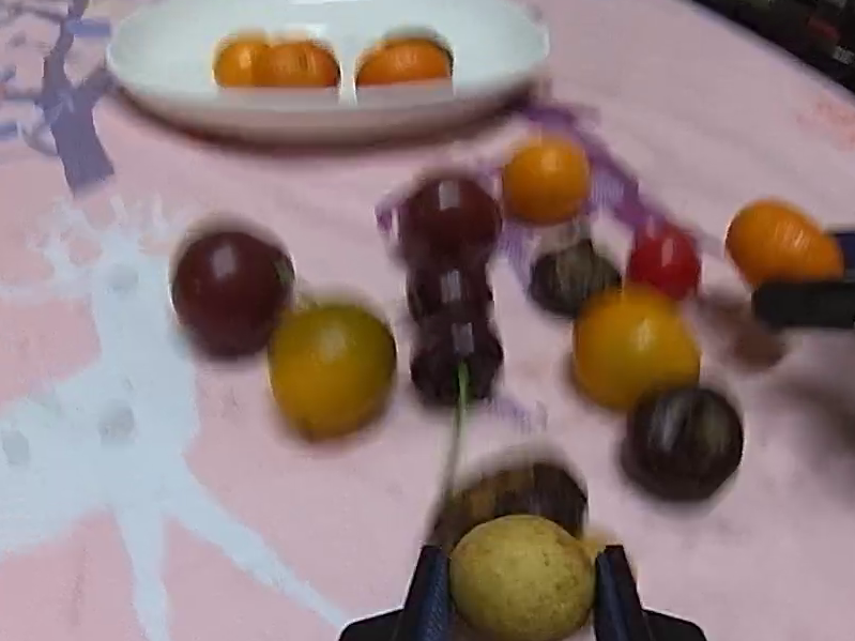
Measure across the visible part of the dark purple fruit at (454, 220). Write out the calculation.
Real size ≈ 3.7 cm
Edge pixels: (397, 224), (500, 218)
Size in the image = √((500 - 397)² + (224 - 218)²) = 103 px
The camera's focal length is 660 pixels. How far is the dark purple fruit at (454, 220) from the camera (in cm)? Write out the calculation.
Depth = focal length · real size / size in the image = 660 · 3.7 / 103 = 23.7 cm
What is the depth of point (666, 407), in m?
0.18
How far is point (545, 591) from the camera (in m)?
0.11
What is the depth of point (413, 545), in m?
0.17
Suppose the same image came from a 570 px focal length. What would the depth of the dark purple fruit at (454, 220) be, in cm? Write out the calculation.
Depth = focal length · real size / size in the image = 570 · 3.7 / 103 = 20.5 cm
